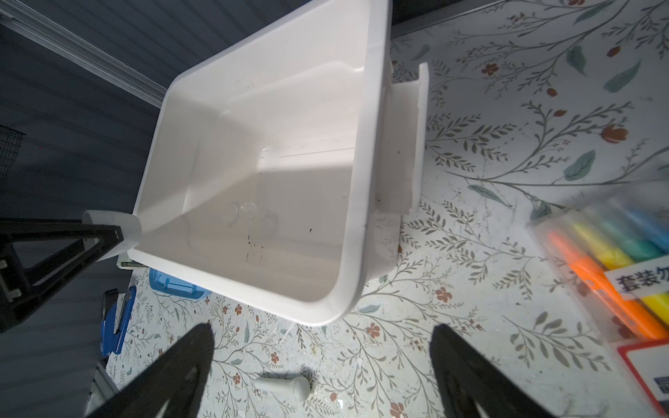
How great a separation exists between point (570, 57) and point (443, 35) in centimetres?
13.8

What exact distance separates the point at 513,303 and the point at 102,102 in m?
0.931

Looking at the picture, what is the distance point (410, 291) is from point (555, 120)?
218 millimetres

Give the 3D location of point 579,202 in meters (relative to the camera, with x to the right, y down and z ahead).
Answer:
(0.229, -0.001, 0.208)

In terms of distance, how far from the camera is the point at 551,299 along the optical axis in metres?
0.206

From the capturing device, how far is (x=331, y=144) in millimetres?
368

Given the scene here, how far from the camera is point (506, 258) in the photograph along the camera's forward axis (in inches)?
9.02

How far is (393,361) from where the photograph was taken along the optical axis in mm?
262

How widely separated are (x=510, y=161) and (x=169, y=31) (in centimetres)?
64.3

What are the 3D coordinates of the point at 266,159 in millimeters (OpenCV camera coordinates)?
(-105, -79, 445)

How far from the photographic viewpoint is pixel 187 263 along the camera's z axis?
0.772ft

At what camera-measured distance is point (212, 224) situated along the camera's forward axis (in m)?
0.371

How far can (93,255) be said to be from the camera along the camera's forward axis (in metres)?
0.199

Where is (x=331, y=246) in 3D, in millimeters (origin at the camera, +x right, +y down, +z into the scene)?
(13, 58, 336)

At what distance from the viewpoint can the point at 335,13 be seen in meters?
0.190

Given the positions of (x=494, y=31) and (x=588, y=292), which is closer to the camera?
(x=588, y=292)

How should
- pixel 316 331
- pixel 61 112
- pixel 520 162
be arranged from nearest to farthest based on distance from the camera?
pixel 520 162 → pixel 316 331 → pixel 61 112

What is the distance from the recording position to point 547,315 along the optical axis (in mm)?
205

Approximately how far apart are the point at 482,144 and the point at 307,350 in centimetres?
32.6

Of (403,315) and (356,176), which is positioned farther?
(403,315)

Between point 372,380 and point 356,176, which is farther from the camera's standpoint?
point 372,380

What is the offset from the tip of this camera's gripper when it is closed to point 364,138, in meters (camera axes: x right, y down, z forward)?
(0.027, -0.088, 0.052)

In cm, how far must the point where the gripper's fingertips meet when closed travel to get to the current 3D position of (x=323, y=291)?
5.1

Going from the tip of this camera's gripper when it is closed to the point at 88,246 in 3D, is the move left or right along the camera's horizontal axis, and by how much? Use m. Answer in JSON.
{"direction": "left", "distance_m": 0.225}

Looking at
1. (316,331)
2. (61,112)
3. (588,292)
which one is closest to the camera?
(588,292)

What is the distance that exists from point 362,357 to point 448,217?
0.604 feet

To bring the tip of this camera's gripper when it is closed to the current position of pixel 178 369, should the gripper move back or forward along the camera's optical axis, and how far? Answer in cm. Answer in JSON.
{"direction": "back", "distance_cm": 2.5}
